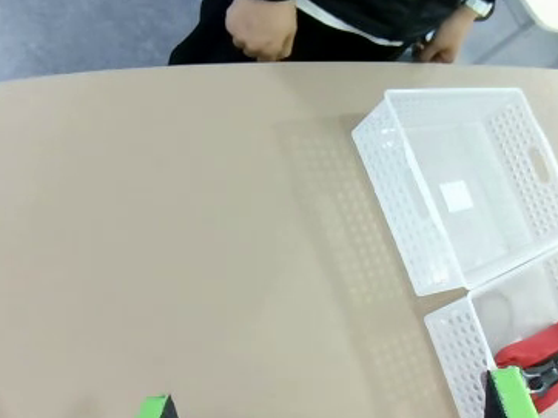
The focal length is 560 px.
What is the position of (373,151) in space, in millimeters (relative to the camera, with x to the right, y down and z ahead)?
(100, -61, 583)

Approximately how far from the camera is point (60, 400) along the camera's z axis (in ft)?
1.178

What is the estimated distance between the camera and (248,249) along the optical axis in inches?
19.15

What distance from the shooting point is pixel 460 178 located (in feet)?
2.244

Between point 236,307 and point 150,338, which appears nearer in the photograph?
point 150,338

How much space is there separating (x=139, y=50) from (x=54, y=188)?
1288 millimetres

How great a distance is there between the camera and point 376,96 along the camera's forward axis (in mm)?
654

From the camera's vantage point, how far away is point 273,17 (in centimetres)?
61.8

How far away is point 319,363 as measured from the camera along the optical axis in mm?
481

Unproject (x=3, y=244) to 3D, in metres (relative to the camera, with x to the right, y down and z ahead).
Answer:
(-0.203, 0.024, 0.378)

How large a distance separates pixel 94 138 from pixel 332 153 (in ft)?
0.811

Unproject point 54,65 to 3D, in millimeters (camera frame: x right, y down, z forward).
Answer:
(-616, -401, 1428)

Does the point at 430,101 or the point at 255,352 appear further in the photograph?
the point at 430,101

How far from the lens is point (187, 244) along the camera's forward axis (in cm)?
45.8

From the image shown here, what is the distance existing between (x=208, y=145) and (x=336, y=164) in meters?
0.145

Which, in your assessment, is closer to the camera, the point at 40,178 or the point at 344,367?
the point at 40,178

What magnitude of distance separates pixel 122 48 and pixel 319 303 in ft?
4.257

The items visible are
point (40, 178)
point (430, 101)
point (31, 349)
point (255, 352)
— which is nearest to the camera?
point (31, 349)

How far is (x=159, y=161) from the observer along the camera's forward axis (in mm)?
472

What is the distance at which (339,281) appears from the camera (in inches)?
20.64

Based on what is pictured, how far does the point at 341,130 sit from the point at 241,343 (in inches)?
10.43

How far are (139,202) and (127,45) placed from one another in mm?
1273

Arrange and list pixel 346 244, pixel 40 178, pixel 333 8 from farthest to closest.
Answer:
pixel 333 8 > pixel 346 244 > pixel 40 178
